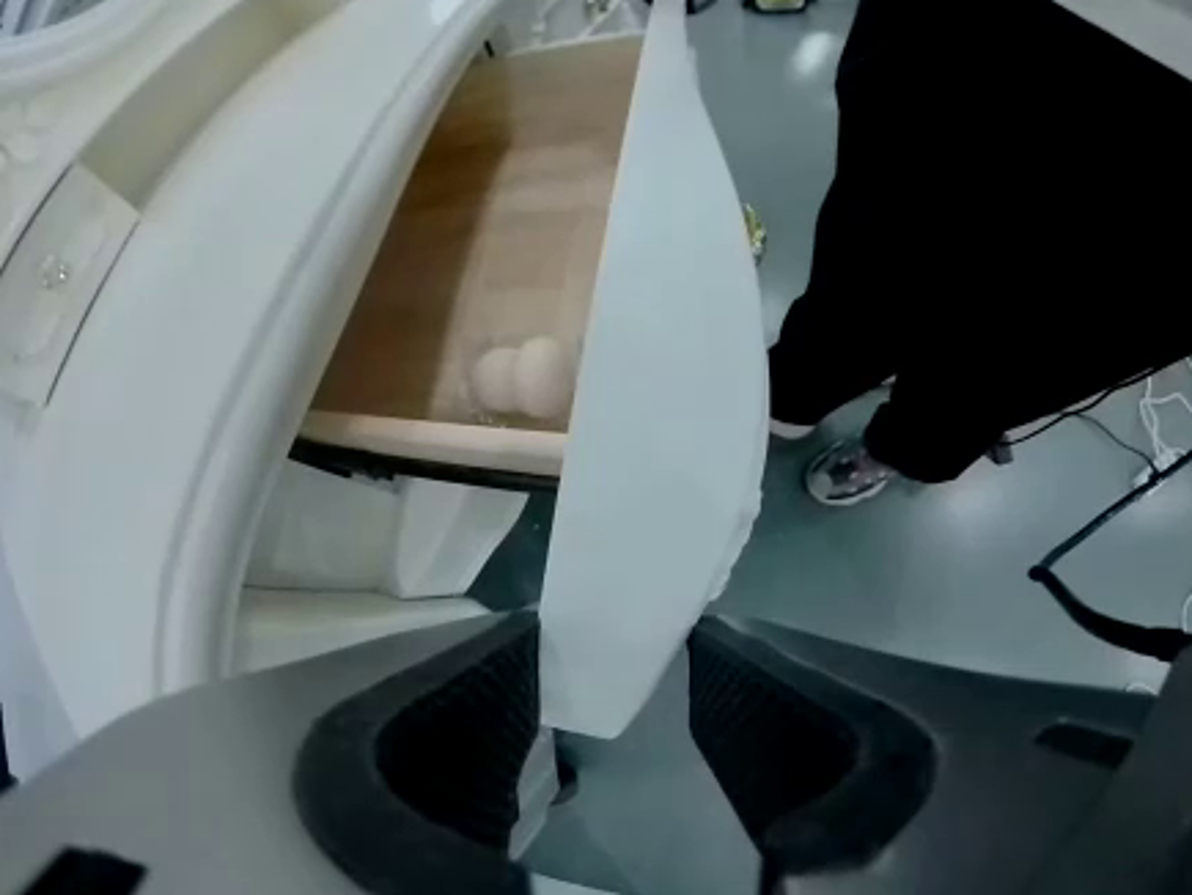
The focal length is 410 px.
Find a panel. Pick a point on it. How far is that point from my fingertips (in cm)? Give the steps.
Where the fingertips would meet: at (640, 604), depth ≈ 11.0 cm
Panel: at (649, 404), depth ≈ 9.9 cm
Forward = object depth - fingertip depth = 9.9 - 11.0 = -1.1 cm
Right of the fingertips ≈ 0.1 cm
Down from the fingertips ≈ -5.6 cm
Total distance = sqrt(forward^2 + right^2 + down^2) = sqrt((-1.1)^2 + 0.1^2 + (-5.6)^2) = 5.7 cm
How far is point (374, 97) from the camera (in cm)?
14.6
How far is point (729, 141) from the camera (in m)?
1.208
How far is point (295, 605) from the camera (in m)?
0.142
